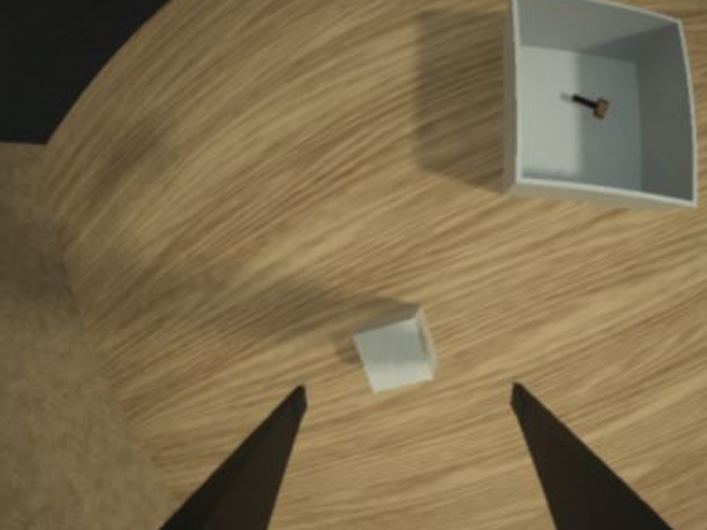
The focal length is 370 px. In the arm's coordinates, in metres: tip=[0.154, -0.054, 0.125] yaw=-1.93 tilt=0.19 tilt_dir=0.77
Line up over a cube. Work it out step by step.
Cube: at (396, 350)
Going straight down, the gripper lands at: (422, 358)
Gap right in the image ≈ -0.016 m
Gap up in the image ≈ 0.005 m
Image right, in the arm's axes = (cos(yaw), sin(yaw)) = (cos(-1.93), sin(-1.93)) = (-0.352, -0.936)
Image up, in the arm's axes = (-sin(yaw), cos(yaw)) = (0.936, -0.352)
Move = gap right × image right + gap up × image up = -0.016 × (-0.352, -0.936) + 0.005 × (0.936, -0.352) = (0.010, 0.013) m
Goal = tip + move = (0.154, -0.054) + (0.010, 0.013) = (0.164, -0.041) m
Distance to move = √(0.010² + 0.013²) = 0.016 m
Lined up before the move (within 0.02 m)? 0.016 < 0.02, so yes
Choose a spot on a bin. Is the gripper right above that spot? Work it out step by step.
Bin: at (590, 69)
Going straight down, the gripper lands at: (422, 358)
Gap right in the image ≈ 0.119 m
Gap up in the image ≈ 0.196 m
Image right, in the arm's axes = (cos(yaw), sin(yaw)) = (cos(-1.93), sin(-1.93)) = (-0.352, -0.936)
Image up, in the arm's axes = (-sin(yaw), cos(yaw)) = (0.936, -0.352)
Move = gap right × image right + gap up × image up = 0.119 × (-0.352, -0.936) + 0.196 × (0.936, -0.352) = (0.142, -0.180) m
Goal = tip + move = (0.154, -0.054) + (0.142, -0.180) = (0.296, -0.234) m
Distance to move = √(0.142² + (-0.180)²) = 0.229 m
Lined up (within 0.02 m)? 0.229 ≥ 0.02, so no
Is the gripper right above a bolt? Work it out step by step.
Bolt: at (592, 105)
Going straight down, the gripper lands at: (422, 358)
Gap right in the image ≈ 0.113 m
Gap up in the image ≈ 0.164 m
Image right, in the arm's axes = (cos(yaw), sin(yaw)) = (cos(-1.93), sin(-1.93)) = (-0.352, -0.936)
Image up, in the arm's axes = (-sin(yaw), cos(yaw)) = (0.936, -0.352)
Move = gap right × image right + gap up × image up = 0.113 × (-0.352, -0.936) + 0.164 × (0.936, -0.352) = (0.114, -0.163) m
Goal = tip + move = (0.154, -0.054) + (0.114, -0.163) = (0.268, -0.217) m
Distance to move = √(0.114² + (-0.163)²) = 0.199 m
Lined up (within 0.02 m)? 0.199 ≥ 0.02, so no
